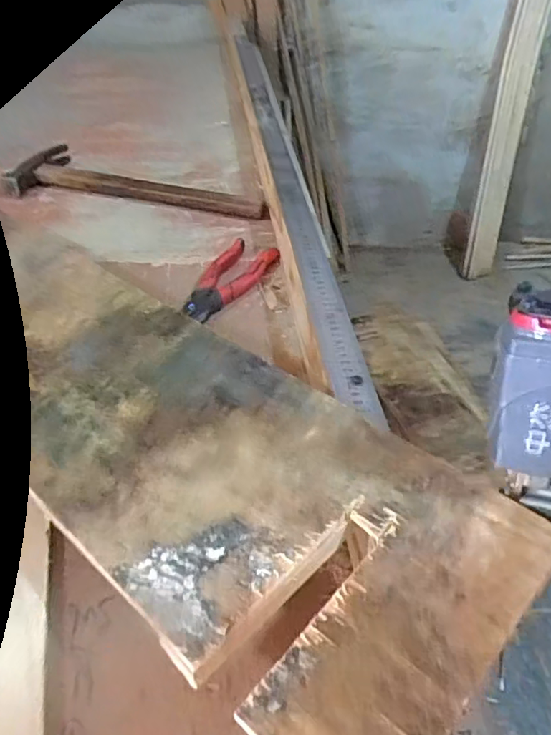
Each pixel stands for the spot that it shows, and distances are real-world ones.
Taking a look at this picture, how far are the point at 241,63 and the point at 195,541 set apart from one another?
4.702 ft

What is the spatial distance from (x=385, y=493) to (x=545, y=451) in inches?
3.89

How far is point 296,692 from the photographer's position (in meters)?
0.277

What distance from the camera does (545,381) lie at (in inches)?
12.36

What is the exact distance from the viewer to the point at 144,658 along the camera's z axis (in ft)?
1.146

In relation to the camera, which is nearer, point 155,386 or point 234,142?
point 155,386

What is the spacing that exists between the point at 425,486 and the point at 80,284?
0.404 meters

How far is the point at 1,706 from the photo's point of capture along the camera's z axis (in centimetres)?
32.9

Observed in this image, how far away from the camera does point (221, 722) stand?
328 millimetres

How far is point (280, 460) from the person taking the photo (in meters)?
0.393

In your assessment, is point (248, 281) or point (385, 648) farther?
point (248, 281)

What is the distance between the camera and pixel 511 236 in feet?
7.321

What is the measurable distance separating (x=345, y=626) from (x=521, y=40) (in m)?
1.948

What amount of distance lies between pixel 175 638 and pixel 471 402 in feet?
4.753

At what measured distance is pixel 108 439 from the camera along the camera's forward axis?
1.371 feet

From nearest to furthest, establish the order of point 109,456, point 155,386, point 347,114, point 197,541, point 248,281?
point 197,541 → point 109,456 → point 155,386 → point 248,281 → point 347,114

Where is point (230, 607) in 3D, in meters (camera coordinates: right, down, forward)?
(-0.025, 0.133, 0.316)

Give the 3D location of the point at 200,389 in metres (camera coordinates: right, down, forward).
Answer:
(-0.060, 0.018, 0.451)

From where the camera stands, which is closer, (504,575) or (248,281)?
(504,575)

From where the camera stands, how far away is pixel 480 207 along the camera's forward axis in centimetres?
208.6

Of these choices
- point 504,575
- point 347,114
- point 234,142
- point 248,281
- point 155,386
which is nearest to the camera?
point 504,575

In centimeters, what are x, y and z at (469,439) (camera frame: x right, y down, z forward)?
(49.5, 18.3, 145.6)

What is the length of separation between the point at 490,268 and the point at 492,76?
687 millimetres
